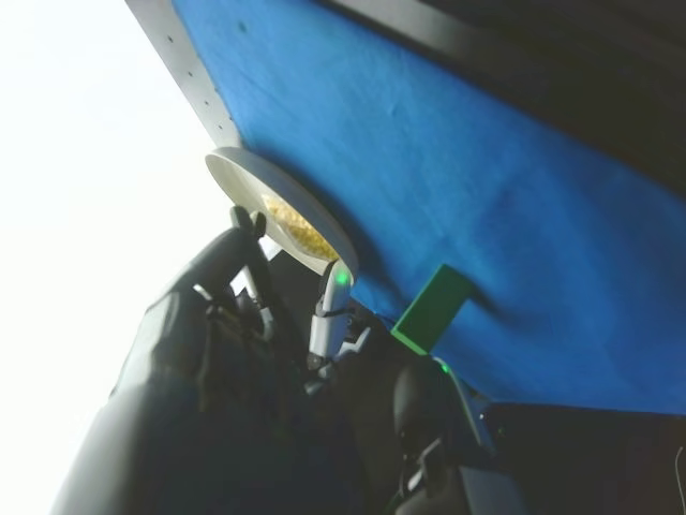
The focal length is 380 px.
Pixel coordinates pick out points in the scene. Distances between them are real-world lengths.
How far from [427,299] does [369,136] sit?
0.10 m

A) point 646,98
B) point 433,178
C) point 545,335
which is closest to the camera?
point 646,98

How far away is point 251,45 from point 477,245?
137 mm

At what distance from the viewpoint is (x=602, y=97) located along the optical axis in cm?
8.2

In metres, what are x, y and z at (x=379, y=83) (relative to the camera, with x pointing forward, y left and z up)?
(0.127, -0.010, 0.072)

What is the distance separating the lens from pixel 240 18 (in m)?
0.14

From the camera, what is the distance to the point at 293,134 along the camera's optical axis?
213 mm

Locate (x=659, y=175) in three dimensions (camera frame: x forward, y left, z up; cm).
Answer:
(8.8, -7.6, 2.9)

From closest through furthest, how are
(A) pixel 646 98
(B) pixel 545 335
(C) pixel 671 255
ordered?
(A) pixel 646 98
(C) pixel 671 255
(B) pixel 545 335

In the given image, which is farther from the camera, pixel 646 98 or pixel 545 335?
pixel 545 335

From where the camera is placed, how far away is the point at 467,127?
11.8 cm

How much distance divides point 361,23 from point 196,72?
0.518 ft

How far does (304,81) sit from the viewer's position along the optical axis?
156mm

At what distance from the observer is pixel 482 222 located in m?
0.16

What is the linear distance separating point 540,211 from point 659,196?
3.9 cm

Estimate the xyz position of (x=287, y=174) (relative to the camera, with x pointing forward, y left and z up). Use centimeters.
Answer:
(27.9, 4.8, 8.8)

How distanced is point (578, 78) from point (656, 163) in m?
0.03

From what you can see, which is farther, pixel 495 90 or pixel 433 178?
pixel 433 178

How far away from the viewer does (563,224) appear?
0.13m

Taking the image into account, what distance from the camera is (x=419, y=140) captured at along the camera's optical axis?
14.0 cm

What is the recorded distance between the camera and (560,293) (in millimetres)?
165

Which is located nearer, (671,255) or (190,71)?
(671,255)

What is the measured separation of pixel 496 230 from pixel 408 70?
7.6 cm
